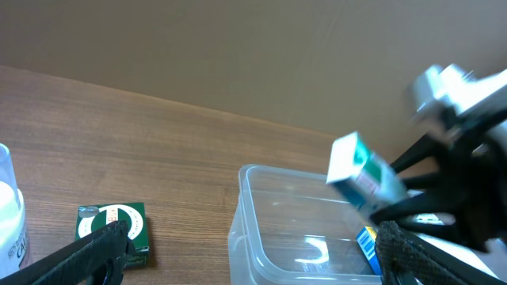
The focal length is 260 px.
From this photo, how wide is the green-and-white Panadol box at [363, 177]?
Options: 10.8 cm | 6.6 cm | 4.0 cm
6.6 cm
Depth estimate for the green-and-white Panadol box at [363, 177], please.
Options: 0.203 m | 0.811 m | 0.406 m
0.203 m
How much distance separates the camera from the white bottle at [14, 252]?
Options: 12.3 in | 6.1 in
6.1 in
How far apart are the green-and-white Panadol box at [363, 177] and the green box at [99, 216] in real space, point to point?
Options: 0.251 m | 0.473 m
0.251 m
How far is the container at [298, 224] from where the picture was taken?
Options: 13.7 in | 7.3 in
13.7 in
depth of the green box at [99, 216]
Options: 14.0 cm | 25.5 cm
25.5 cm
